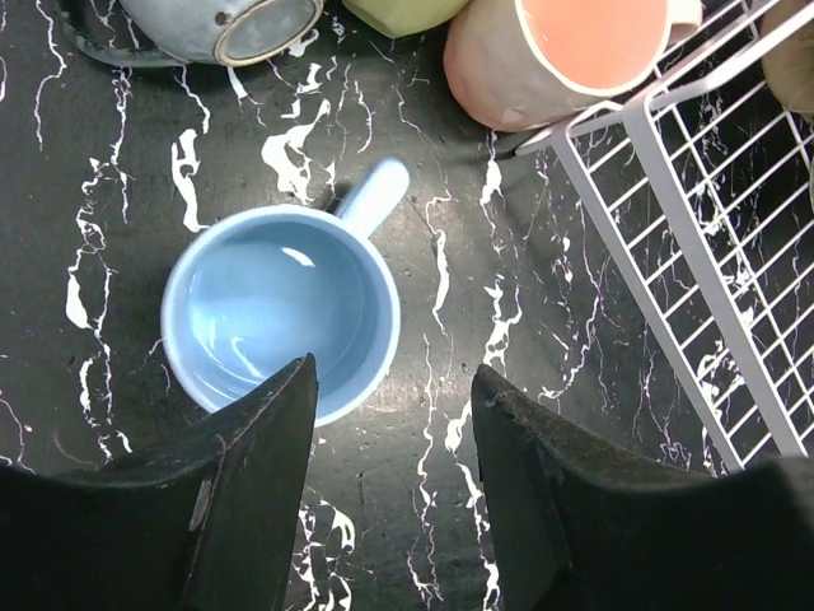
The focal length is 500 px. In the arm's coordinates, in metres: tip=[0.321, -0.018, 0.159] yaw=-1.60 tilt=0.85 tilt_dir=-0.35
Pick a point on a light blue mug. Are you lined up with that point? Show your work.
Light blue mug: pixel (281, 283)
Spot straight below the gripper: (333, 337)
Offset right in the picture: about -0.022 m
Offset up in the picture: about 0.024 m
Picture right, in the arm's axes = (cos(yaw), sin(yaw)) = (cos(-1.60), sin(-1.60)) = (-0.029, -1.000)
Picture up, in the arm's axes = (-sin(yaw), cos(yaw)) = (1.000, -0.029)
Move = offset right * picture right + offset up * picture up = -0.022 * (-0.029, -1.000) + 0.024 * (1.000, -0.029) = (0.025, 0.021) m
New position = tip + move = (0.321, -0.018) + (0.025, 0.021) = (0.346, 0.003) m
Distance to move = sqrt(0.025^2 + 0.021^2) = 0.033 m
Lined up (within 0.02 m)? 0.033 >= 0.02, so no
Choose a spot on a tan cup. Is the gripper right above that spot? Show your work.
Tan cup: pixel (527, 63)
Spot straight below the gripper: (333, 337)
Offset right in the picture: about 0.084 m
Offset up in the picture: about 0.124 m
Picture right, in the arm's axes = (cos(yaw), sin(yaw)) = (cos(-1.60), sin(-1.60)) = (-0.029, -1.000)
Picture up, in the arm's axes = (-sin(yaw), cos(yaw)) = (1.000, -0.029)
Move = offset right * picture right + offset up * picture up = 0.084 * (-0.029, -1.000) + 0.124 * (1.000, -0.029) = (0.122, -0.088) m
New position = tip + move = (0.321, -0.018) + (0.122, -0.088) = (0.443, -0.106) m
Distance to move = sqrt(0.122^2 + (-0.088)^2) = 0.150 m
Lined up (within 0.02 m)? 0.150 >= 0.02, so no
